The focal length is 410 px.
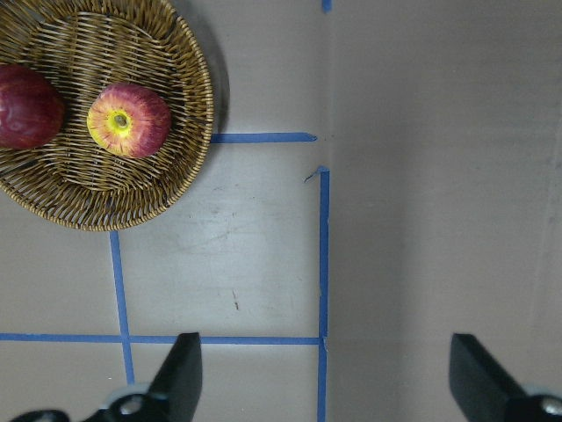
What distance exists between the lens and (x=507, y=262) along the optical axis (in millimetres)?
450

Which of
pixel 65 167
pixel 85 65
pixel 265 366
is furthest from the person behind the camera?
pixel 265 366

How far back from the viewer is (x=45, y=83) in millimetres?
381

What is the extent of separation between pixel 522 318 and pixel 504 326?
2.2 cm

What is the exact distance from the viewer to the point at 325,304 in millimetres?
470

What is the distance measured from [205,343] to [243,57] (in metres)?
0.329

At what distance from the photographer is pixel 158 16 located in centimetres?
37.9

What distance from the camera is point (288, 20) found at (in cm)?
40.0

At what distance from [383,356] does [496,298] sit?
145 mm

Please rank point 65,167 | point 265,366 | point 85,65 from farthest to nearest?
point 265,366, point 65,167, point 85,65

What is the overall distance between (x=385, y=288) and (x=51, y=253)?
387 millimetres

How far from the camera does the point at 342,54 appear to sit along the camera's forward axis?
405mm

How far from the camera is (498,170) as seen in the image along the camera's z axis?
1.399 feet

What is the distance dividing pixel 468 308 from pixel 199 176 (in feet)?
1.108

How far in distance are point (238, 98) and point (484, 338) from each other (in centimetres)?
38.9

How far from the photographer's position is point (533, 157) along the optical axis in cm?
42.3

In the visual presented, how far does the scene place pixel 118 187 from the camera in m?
0.438

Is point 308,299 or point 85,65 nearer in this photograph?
point 85,65

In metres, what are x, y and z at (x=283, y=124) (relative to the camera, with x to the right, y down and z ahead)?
(-0.002, -0.090, 0.424)

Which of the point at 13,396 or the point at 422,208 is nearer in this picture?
the point at 422,208

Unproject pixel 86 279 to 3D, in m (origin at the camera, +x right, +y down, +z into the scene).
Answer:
(-0.232, 0.080, 0.474)

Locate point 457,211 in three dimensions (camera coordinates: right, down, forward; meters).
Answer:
(0.186, 0.001, 0.439)
